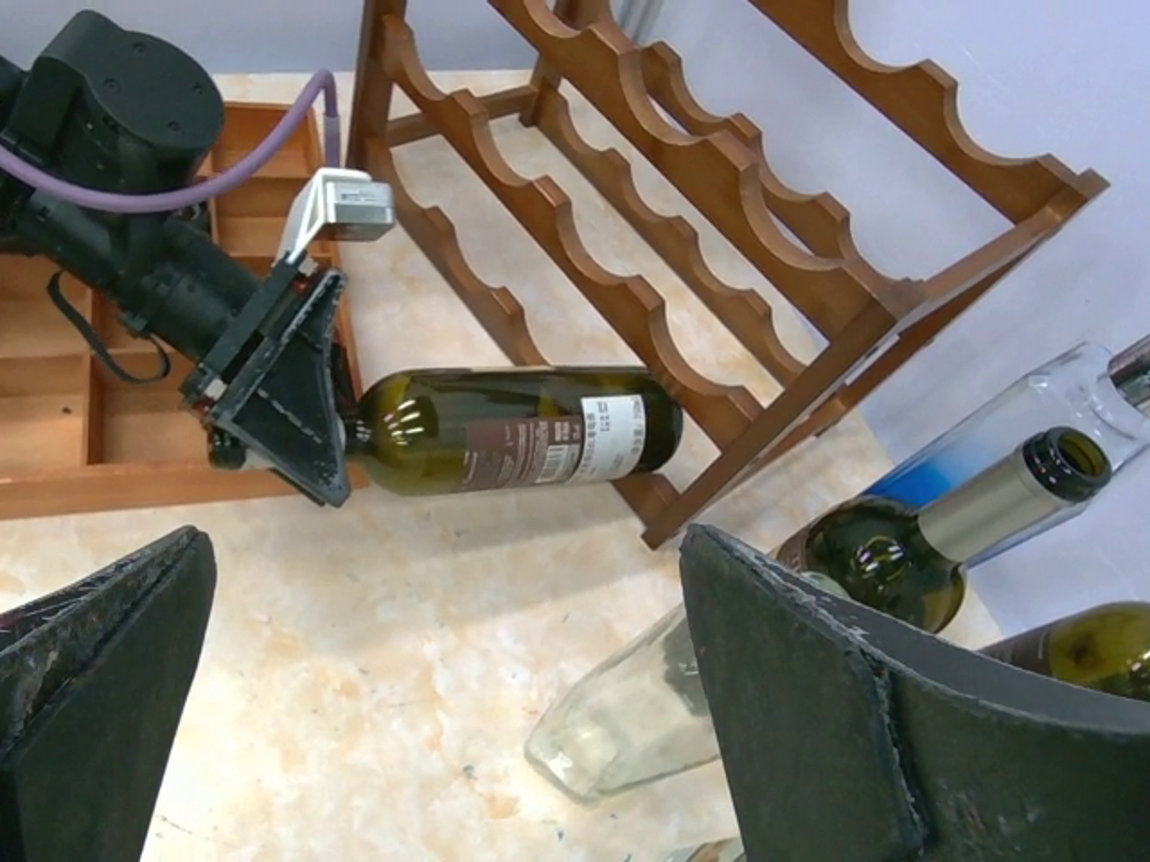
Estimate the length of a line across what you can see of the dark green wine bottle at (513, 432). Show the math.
Physical span ≈ 6.9 cm
Edge pixels: (512, 368), (515, 485)
Apparent span = √((515 − 512)² + (485 − 368)²) = 117 px
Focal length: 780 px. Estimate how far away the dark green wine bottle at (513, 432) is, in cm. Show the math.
Distance = focal length × physical span ÷ apparent span = 780 × 6.9 ÷ 117 = 46.0 cm
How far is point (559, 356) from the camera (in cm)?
64.3
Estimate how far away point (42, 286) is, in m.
0.542
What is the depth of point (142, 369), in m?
0.527
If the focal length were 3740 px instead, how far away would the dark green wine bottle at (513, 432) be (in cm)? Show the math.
Distance = focal length × physical span ÷ apparent span = 3740 × 6.9 ÷ 117 = 220.6 cm
